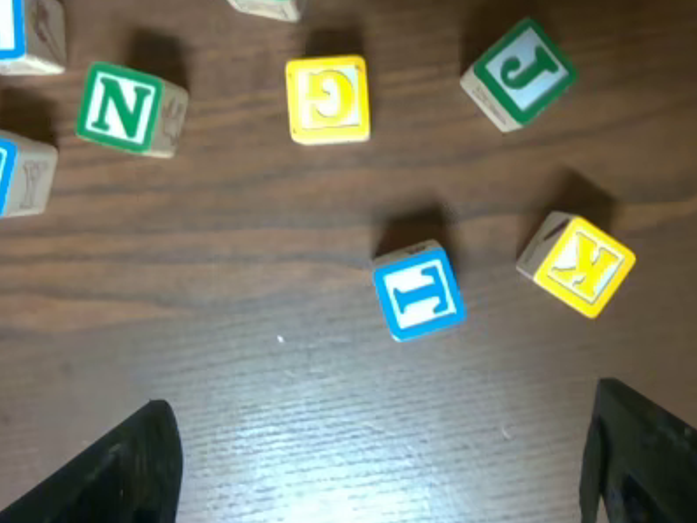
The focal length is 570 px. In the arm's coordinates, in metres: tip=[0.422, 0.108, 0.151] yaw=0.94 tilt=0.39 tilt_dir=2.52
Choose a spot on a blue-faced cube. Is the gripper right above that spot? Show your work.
Blue-faced cube: at (413, 272)
Spot straight below the gripper: (374, 299)
Gap right in the picture ≈ 0.016 m
Gap up in the picture ≈ 0.015 m
Picture right, in the arm's axes = (cos(yaw), sin(yaw)) = (cos(0.94), sin(0.94)) = (0.590, 0.808)
Picture up, in the arm's axes = (-sin(yaw), cos(yaw)) = (-0.808, 0.590)
Move = gap right * picture right + gap up * picture up = 0.016 * (0.590, 0.808) + 0.015 * (-0.808, 0.590) = (-0.003, 0.022) m
New position = tip + move = (0.422, 0.108) + (-0.003, 0.022) = (0.419, 0.130) m
Distance to move = sqrt((-0.003)^2 + 0.022^2) = 0.022 m
Lined up (within 0.02 m)? 0.022 >= 0.02, so no
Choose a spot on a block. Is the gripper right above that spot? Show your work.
Block: at (576, 262)
Spot straight below the gripper: (374, 299)
Gap right in the picture ≈ 0.079 m
Gap up in the picture ≈ 0.019 m
Picture right, in the arm's axes = (cos(yaw), sin(yaw)) = (cos(0.94), sin(0.94)) = (0.590, 0.808)
Picture up, in the arm's axes = (-sin(yaw), cos(yaw)) = (-0.808, 0.590)
Move = gap right * picture right + gap up * picture up = 0.079 * (0.590, 0.808) + 0.019 * (-0.808, 0.590) = (0.031, 0.075) m
New position = tip + move = (0.422, 0.108) + (0.031, 0.075) = (0.453, 0.183) m
Distance to move = sqrt(0.031^2 + 0.075^2) = 0.081 m
Lined up (within 0.02 m)? 0.081 >= 0.02, so no
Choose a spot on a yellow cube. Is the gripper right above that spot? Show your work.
Yellow cube: at (327, 79)
Spot straight below the gripper: (374, 299)
Gap right in the picture ≈ -0.017 m
Gap up in the picture ≈ 0.088 m
Picture right, in the arm's axes = (cos(yaw), sin(yaw)) = (cos(0.94), sin(0.94)) = (0.590, 0.808)
Picture up, in the arm's axes = (-sin(yaw), cos(yaw)) = (-0.808, 0.590)
Move = gap right * picture right + gap up * picture up = -0.017 * (0.590, 0.808) + 0.088 * (-0.808, 0.590) = (-0.081, 0.038) m
New position = tip + move = (0.422, 0.108) + (-0.081, 0.038) = (0.341, 0.146) m
Distance to move = sqrt((-0.081)^2 + 0.038^2) = 0.089 m
Lined up (within 0.02 m)? 0.089 >= 0.02, so no
